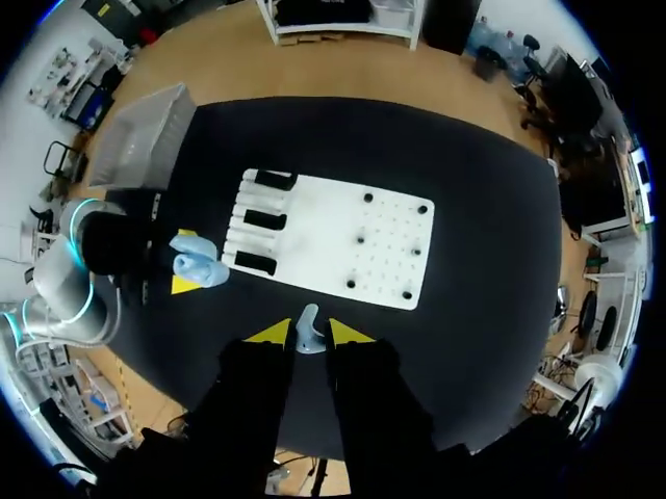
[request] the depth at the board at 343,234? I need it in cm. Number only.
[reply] 29.9
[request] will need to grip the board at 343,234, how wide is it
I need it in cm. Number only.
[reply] 15.8
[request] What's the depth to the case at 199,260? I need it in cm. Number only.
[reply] 16.8
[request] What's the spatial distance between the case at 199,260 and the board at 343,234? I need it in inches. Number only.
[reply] 7.5
